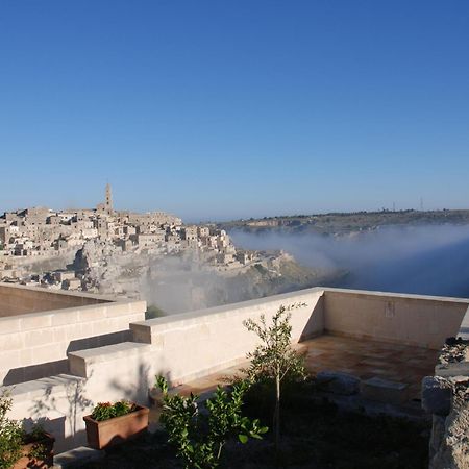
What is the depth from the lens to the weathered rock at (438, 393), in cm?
291.4
